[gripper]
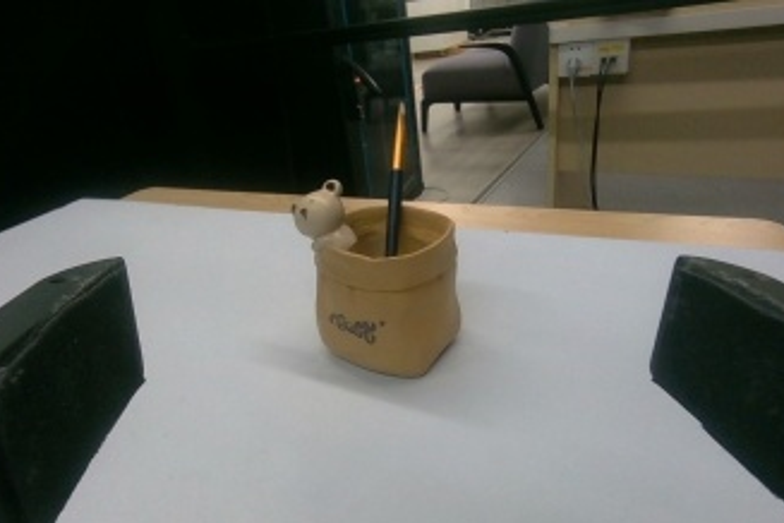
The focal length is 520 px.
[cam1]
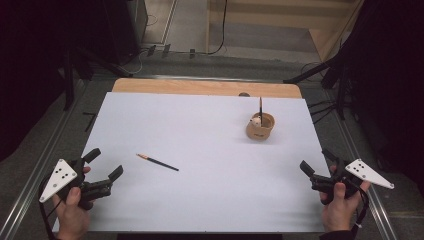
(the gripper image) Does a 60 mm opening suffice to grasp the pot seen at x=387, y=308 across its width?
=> Nope.
